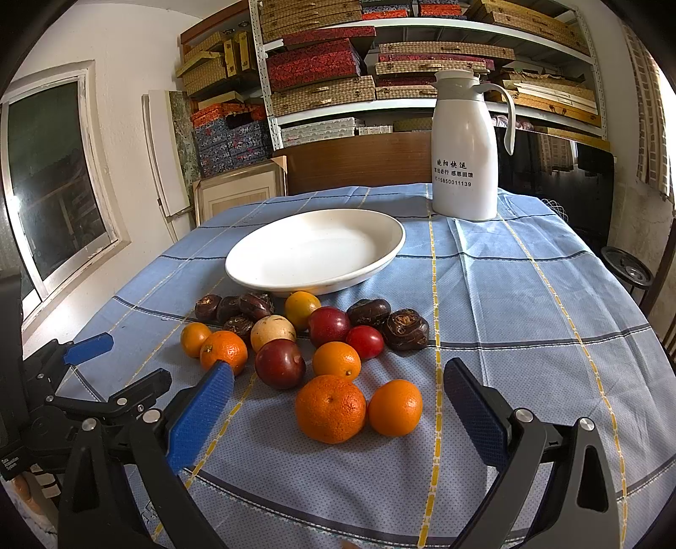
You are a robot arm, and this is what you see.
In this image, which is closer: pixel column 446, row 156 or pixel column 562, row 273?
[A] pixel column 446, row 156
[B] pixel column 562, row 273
B
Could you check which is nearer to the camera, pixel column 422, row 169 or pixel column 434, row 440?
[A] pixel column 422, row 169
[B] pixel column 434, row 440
B
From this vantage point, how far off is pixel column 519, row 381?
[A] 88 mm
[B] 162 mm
B
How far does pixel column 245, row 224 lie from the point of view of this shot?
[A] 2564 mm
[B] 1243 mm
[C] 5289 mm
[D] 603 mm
D
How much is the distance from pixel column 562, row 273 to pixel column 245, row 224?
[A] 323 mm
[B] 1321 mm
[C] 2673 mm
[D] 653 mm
D
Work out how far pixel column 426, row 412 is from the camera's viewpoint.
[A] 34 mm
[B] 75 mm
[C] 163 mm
C
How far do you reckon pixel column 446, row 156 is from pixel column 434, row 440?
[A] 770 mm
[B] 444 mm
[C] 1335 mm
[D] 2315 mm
B
